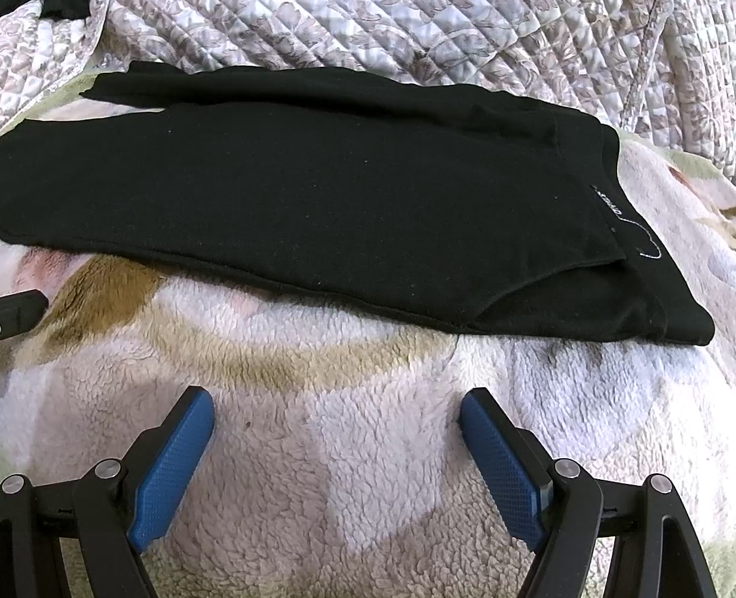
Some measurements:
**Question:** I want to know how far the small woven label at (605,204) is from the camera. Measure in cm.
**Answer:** 19.7 cm.

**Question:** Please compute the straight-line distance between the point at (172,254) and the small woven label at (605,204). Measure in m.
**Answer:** 0.248 m.

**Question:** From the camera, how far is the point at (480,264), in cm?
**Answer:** 14.6 cm.

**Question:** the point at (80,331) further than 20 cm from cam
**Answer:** No.

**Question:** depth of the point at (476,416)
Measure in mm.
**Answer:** 100 mm.

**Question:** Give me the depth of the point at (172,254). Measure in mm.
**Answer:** 138 mm.

